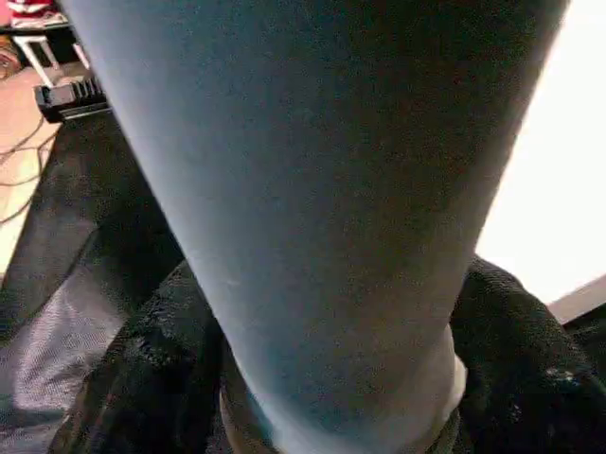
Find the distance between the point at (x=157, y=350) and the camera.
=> Around 6.4 centimetres.
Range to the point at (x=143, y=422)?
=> I'd say 5.8 centimetres.
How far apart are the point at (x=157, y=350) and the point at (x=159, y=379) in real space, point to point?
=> My estimate is 0.5 centimetres.
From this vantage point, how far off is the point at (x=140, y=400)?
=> Depth: 5.9 centimetres.
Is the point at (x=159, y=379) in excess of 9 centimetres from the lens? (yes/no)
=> No
